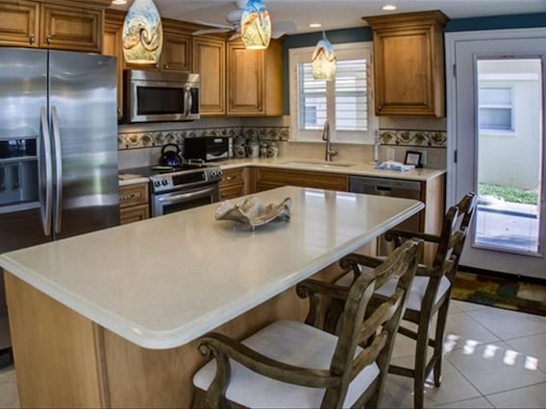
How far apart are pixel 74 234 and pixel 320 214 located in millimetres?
1698

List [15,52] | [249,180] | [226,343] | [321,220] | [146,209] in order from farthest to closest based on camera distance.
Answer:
[249,180] → [146,209] → [15,52] → [321,220] → [226,343]

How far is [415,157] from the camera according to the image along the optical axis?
4.66 m

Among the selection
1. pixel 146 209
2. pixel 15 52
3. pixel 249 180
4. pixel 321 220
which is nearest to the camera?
pixel 321 220

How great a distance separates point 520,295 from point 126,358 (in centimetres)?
351

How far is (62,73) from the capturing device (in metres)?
2.98

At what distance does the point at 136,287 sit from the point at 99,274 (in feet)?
0.62

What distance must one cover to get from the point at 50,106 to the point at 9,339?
1410 mm

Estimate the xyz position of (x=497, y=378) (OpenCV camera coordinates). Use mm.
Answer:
(1238, 963, 2771)

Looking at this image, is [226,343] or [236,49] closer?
[226,343]

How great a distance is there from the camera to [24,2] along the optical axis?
9.87ft

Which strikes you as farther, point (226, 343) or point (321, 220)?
point (321, 220)

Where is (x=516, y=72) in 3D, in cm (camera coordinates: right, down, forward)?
(202, -110, 418)

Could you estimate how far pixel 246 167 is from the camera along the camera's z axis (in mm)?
4941

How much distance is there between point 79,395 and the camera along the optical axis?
1.49 meters

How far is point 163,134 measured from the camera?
4.85m

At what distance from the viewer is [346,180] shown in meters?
4.41

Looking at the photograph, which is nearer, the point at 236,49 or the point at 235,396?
the point at 235,396

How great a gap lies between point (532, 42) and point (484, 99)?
55 cm

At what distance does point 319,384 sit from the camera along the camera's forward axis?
129cm

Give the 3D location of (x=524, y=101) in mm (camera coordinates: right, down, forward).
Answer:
(2081, -856, 4163)

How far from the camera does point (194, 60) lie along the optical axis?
15.3ft

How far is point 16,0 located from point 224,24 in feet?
6.46
